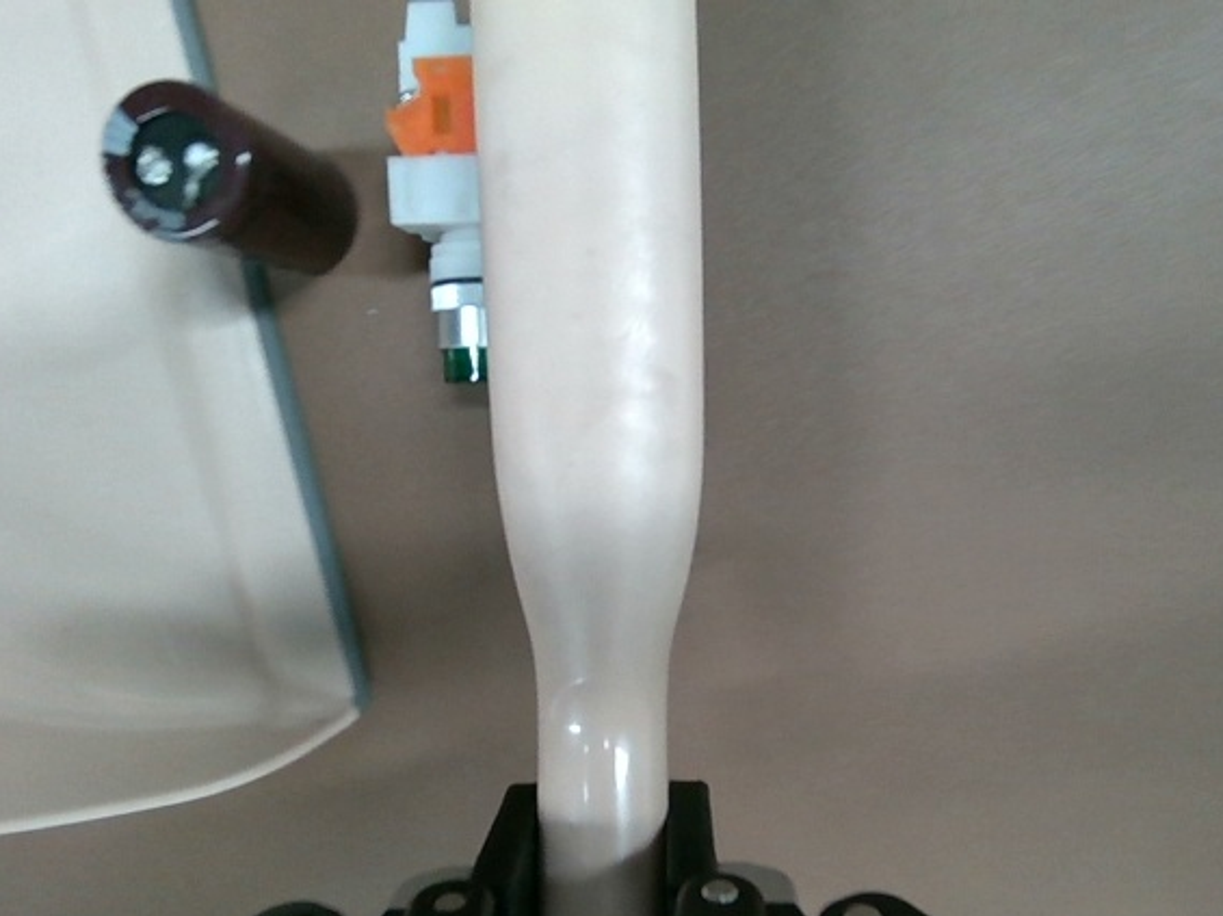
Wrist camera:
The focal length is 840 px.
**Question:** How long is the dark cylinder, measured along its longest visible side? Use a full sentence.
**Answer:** The true length of the dark cylinder, not its pixel size, is 5.5 cm.

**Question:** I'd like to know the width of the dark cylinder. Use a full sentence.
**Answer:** The real width of the dark cylinder is roughly 2.7 cm.

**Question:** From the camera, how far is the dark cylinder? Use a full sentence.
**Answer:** Along the camera's viewing axis, the dark cylinder is 16.0 cm out.

